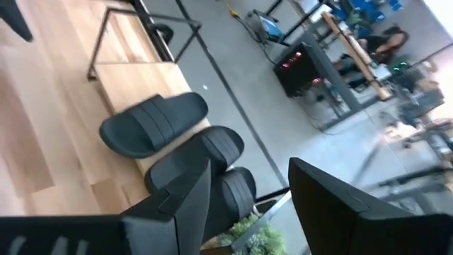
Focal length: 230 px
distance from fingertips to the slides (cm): 32.9
